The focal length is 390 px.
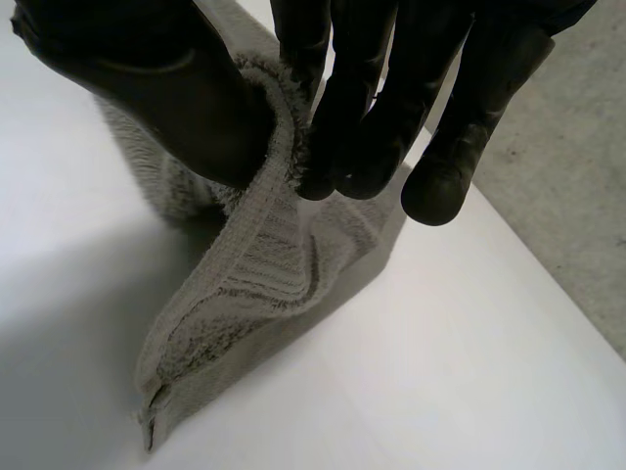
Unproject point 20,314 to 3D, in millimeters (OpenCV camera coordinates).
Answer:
(-102, 29, 134)

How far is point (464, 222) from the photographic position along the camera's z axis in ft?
1.635

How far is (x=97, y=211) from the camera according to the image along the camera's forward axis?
0.176 metres

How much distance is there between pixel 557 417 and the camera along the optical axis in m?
0.336

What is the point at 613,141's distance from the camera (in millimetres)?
543

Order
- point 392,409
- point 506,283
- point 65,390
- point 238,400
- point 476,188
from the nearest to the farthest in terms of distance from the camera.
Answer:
point 65,390
point 238,400
point 392,409
point 506,283
point 476,188

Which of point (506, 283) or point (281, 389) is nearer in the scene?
point (281, 389)

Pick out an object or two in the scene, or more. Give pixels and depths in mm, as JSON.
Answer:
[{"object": "grey floor", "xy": [567, 196], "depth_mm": 588}]

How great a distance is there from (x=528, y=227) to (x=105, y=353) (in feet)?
2.144

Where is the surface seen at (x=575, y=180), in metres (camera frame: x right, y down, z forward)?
(0.403, -0.077, 0.578)

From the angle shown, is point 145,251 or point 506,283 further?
point 506,283

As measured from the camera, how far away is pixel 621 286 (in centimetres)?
57.3

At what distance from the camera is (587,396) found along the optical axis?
1.344 feet

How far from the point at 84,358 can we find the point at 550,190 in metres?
0.660

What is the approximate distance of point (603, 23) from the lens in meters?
0.523

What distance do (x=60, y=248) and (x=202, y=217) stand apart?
0.227ft

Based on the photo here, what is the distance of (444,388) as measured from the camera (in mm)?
259

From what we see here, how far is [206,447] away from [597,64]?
67.1cm
